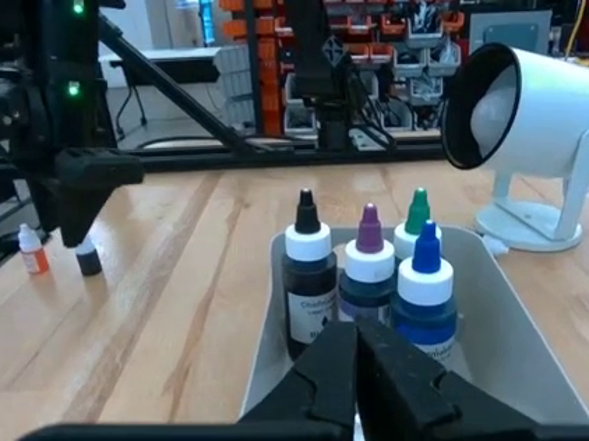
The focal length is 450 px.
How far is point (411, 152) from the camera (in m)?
0.69
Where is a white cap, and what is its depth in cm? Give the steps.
Location: (423, 288)
Opposite edges: (398, 282), (452, 282)
Span in pixels = 452 - 398 = 54 px
Real span ~ 2.6 cm
Depth = focal length * real span / span in pixels = 450 * 2.6 / 54 = 21.7 cm
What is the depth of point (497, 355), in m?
0.26
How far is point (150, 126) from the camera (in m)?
3.59
